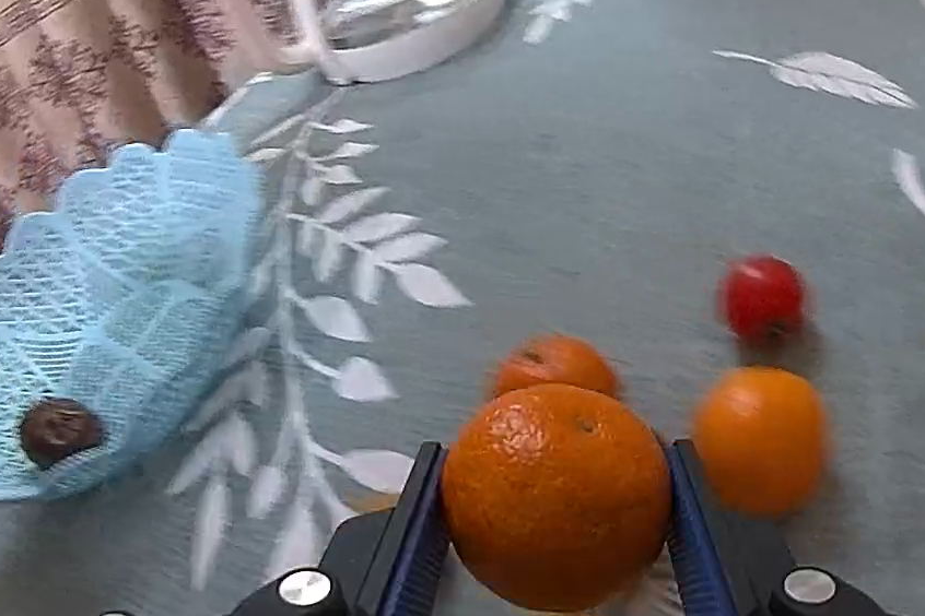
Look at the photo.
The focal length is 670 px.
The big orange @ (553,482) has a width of 1.4 inches.
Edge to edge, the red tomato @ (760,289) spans 1.1 inches.
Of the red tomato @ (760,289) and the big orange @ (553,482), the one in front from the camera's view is the big orange.
